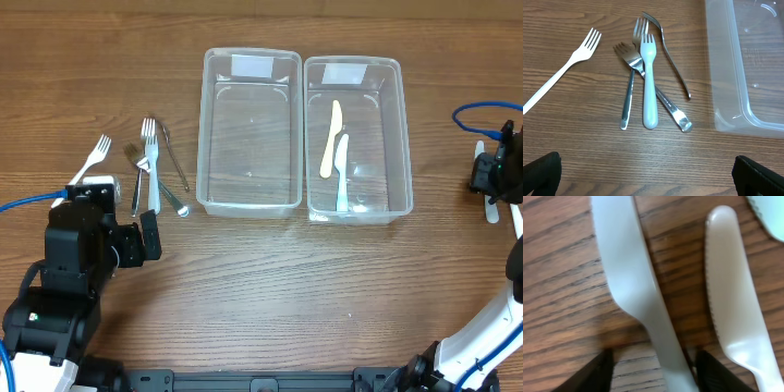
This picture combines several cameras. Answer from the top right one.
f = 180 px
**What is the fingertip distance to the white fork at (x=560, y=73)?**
23.8 centimeters.

